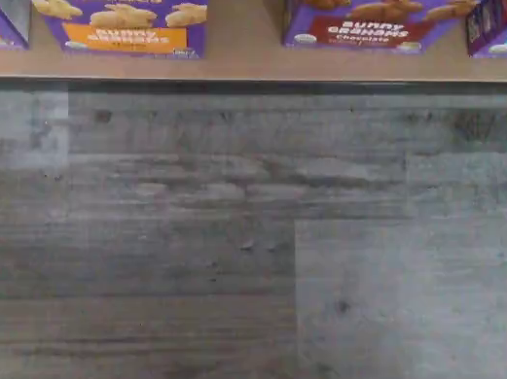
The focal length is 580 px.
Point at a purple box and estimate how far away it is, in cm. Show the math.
Pixel: (132, 14)
Endpoints: (44, 15), (206, 15)
Apparent size = 206 - 44 = 162 px
True size ≈ 13.2 cm
Distance from the camera = focal length * true size / apparent size = 580 * 13.2 / 162 = 47.3 cm
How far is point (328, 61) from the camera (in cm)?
58.9
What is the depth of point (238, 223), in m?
0.644
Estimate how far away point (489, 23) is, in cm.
55.1
